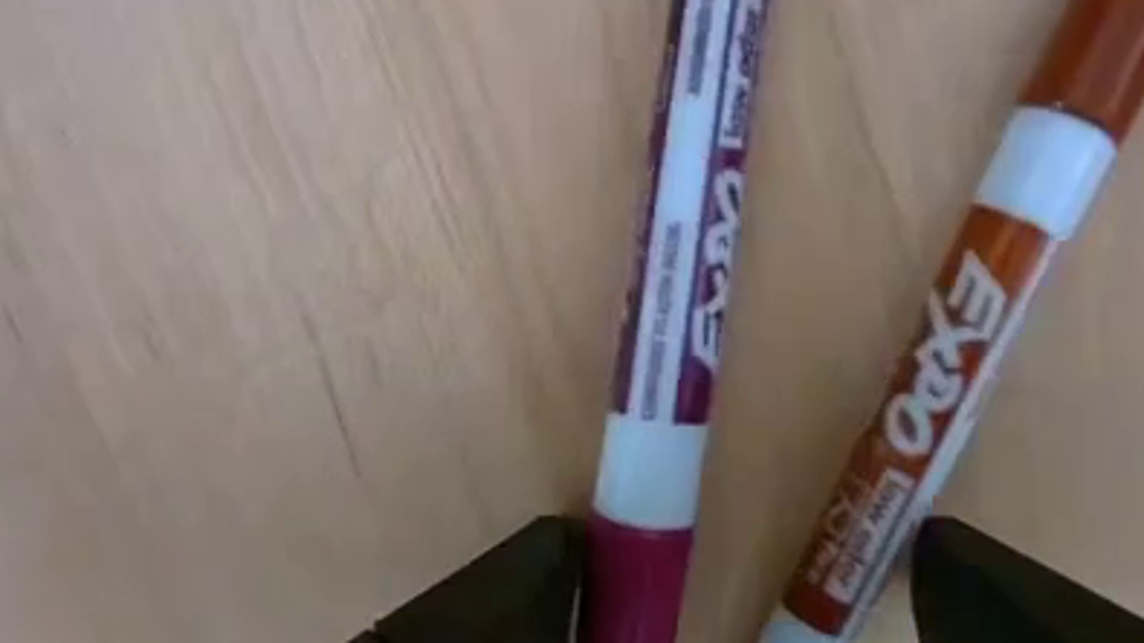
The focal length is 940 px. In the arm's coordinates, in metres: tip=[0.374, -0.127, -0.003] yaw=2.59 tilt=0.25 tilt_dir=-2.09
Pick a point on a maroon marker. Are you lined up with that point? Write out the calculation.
Maroon marker: pixel (650, 421)
Spot straight below the gripper: (747, 560)
Offset right in the image ≈ -0.011 m
Offset up in the image ≈ 0.018 m
Image right, in the arm's axes = (cos(yaw), sin(yaw)) = (cos(2.59), sin(2.59)) = (-0.852, 0.524)
Image up, in the arm's axes = (-sin(yaw), cos(yaw)) = (-0.524, -0.852)
Move = offset right × image right + offset up × image up = -0.011 × (-0.852, 0.524) + 0.018 × (-0.524, -0.852) = (0.000, -0.021) m
Goal = tip + move = (0.374, -0.127) + (0.000, -0.021) = (0.374, -0.148) m
Length of the move = √(0.000² + (-0.021)²) = 0.021 m
Lined up (within 0.02 m)? 0.021 ≥ 0.02, so no
